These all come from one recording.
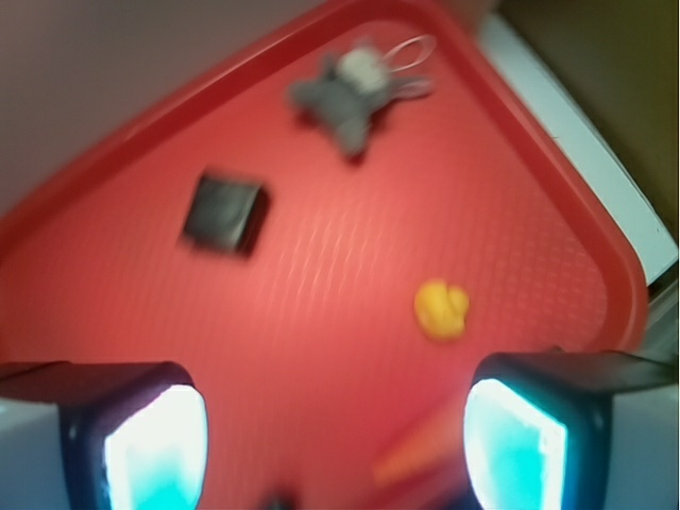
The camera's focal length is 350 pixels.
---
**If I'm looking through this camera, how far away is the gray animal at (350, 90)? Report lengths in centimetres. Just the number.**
22.0

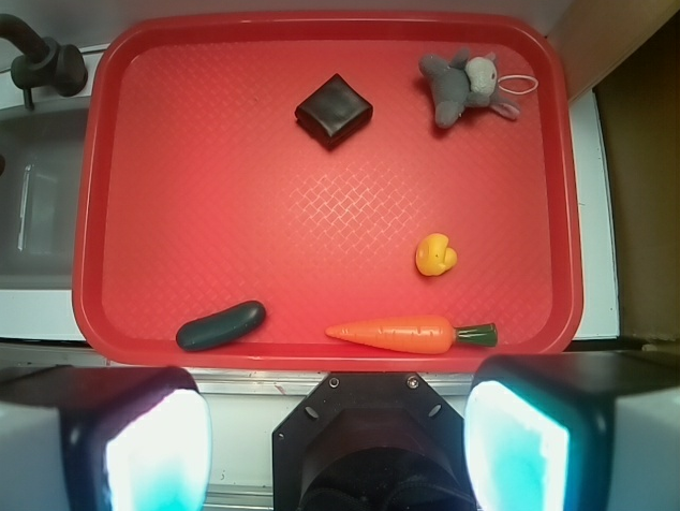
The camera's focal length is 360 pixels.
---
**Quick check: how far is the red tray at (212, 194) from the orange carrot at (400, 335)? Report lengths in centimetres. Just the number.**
19.0

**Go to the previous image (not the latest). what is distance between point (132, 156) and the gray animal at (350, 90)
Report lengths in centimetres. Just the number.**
16.3

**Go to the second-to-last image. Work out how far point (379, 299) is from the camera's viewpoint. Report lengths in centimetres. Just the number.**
21.9

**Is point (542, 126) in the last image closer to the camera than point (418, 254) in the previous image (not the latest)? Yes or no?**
No.

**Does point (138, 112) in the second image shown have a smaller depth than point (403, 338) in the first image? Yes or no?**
No.

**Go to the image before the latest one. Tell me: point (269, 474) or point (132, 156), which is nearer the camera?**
point (269, 474)

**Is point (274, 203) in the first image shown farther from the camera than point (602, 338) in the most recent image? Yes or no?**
No.

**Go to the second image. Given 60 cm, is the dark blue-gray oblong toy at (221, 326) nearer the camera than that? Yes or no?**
Yes.

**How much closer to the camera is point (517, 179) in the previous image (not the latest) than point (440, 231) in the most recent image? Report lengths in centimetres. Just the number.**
7.0

